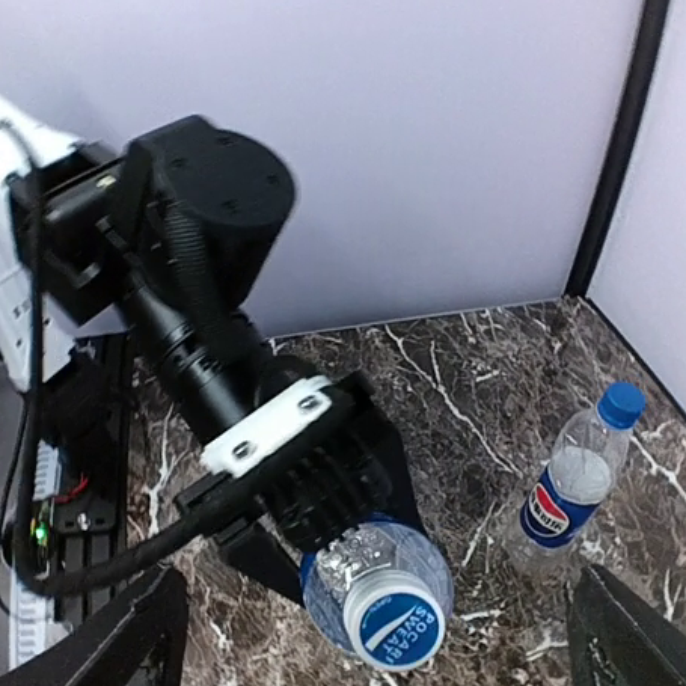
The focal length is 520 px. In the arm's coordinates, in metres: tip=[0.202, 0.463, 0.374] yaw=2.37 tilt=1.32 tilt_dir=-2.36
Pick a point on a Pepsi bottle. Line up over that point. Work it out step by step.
Pepsi bottle: at (570, 495)
Where the gripper would land: (368, 667)
Gap right in the image ≈ 0.156 m
Gap up in the image ≈ 0.160 m
Image right, in the arm's axes = (cos(yaw), sin(yaw)) = (cos(2.37), sin(2.37)) = (-0.717, 0.697)
Image up, in the arm's axes = (-sin(yaw), cos(yaw)) = (-0.697, -0.717)
Move = gap right × image right + gap up × image up = 0.156 × (-0.717, 0.697) + 0.160 × (-0.697, -0.717) = (-0.223, -0.006) m
Target = tip + move = (0.202, 0.463) + (-0.223, -0.006) = (-0.021, 0.457) m
Distance to move = √((-0.223)² + (-0.006)²) = 0.223 m
Lined up before the move (within 0.02 m)? 0.223 ≥ 0.02, so no
